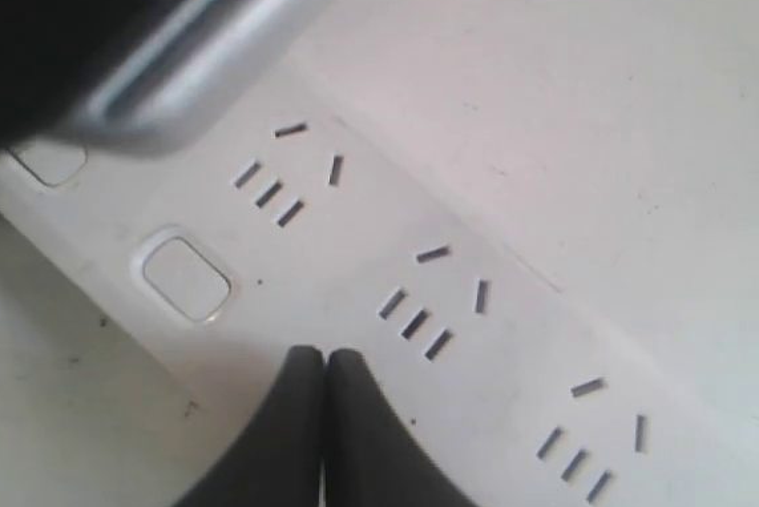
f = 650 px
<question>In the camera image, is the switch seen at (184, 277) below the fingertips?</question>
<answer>no</answer>
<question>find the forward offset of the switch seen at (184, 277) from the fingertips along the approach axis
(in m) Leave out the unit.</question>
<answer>0.027</answer>
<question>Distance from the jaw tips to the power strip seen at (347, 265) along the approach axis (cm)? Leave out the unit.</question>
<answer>3.2</answer>
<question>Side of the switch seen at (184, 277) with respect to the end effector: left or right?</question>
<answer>left</answer>
